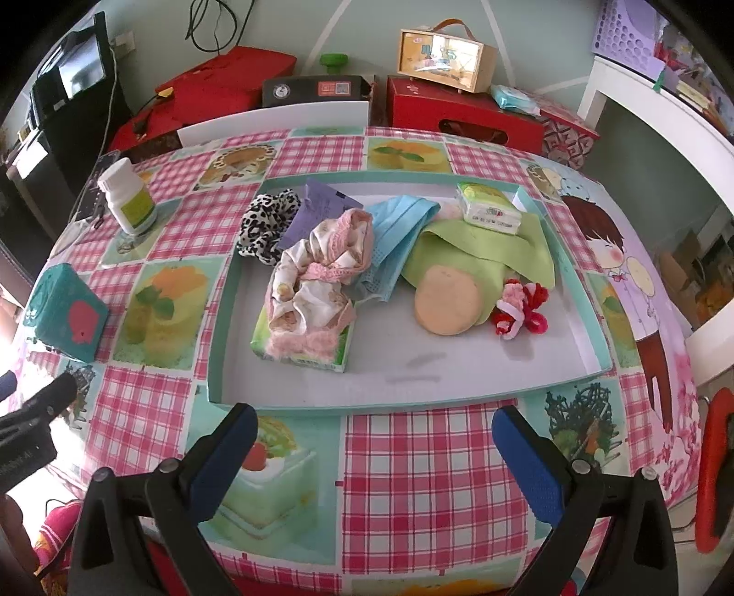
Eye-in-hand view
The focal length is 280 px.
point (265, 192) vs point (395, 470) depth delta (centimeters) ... 10.0
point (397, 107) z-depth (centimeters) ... 41.5
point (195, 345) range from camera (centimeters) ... 19.9
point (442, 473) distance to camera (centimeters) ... 15.8
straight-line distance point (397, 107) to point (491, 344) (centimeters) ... 47.7
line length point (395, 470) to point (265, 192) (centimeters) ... 28.1
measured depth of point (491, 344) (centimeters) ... 20.1
